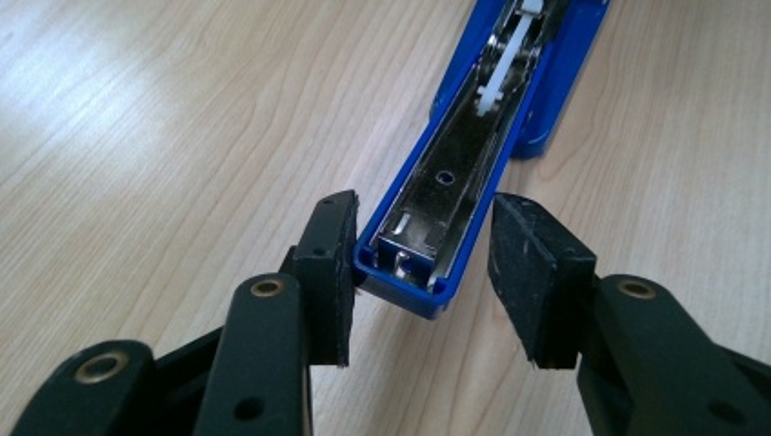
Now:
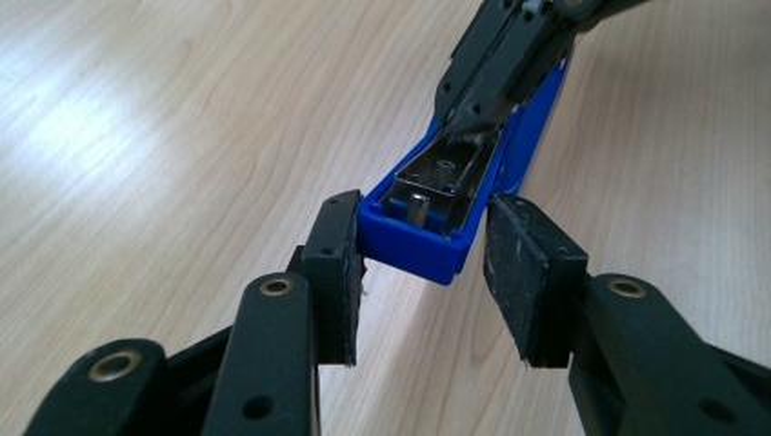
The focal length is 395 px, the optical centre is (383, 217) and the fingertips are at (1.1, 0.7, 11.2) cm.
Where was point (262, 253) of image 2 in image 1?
[263, 202]
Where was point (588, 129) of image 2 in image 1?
[627, 68]
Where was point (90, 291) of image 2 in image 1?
[79, 242]
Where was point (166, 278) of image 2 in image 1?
[160, 229]
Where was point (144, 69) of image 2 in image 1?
[130, 3]
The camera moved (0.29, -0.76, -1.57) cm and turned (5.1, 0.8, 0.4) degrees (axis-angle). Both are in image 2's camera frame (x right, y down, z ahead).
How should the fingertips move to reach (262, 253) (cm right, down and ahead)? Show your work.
In image 1: (263, 202)
Lens distortion: small
Without the rotation = (263, 202) rotated by (-5.1, -0.8, -0.4) degrees = (257, 238)
Parallax in y = 238 - 253 = -15 px
Pixels from centre = 238 - 217 = 21 px
Depth = (focal length * move down - pixels from centre * move ahead) / parallax = (395 * (-0.76) - 21 * (-1.57)) / (-15) = (-300.2 - (-32.97)) / (-15) = -267.23 / (-15) = 17.8 cm
Right of the camera = (x - centre x) * depth / focal length = (262 - 383) * 17.8 / 395 = -5.5 cm
Down from the camera = (y - centre y) * depth / focal length = (253 - 217) * 17.8 / 395 = 1.6 cm
From the fingertips = (right, down, depth) - fingertips = (-5.5, 1.6, 17.8) - (1.1, 0.7, 11.2) = (-6.6, 0.9, 6.6) cm
Between the fingers? no
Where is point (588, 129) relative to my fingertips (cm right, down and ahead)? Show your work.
In image 1: (627, 68)
Lens distortion: small
Without the rotation = (627, 68) rotated by (-5.1, -0.8, -0.4) degrees = (612, 106)
Parallax in x = 612 - 588 = 24 px
Pixels from centre = 612 - 383 = 229 px
Depth = (focal length * move right - pixels from centre * move ahead) / parallax = (395 * 0.29 - 229 * (-1.57)) / 24 = (114.55 - (-359.53)) / 24 = 474.08 / 24 = 19.8 cm
Right of the camera = (x - centre x) * depth / focal length = (588 - 383) * 19.8 / 395 = 10.3 cm
Down from the camera = (y - centre y) * depth / focal length = (129 - 217) * 19.8 / 395 = -4.4 cm
From the fingertips = (right, down, depth) - fingertips = (10.3, -4.4, 19.8) - (1.1, 0.7, 11.2) = (9.2, -5.1, 8.6) cm
Between the fingers? no
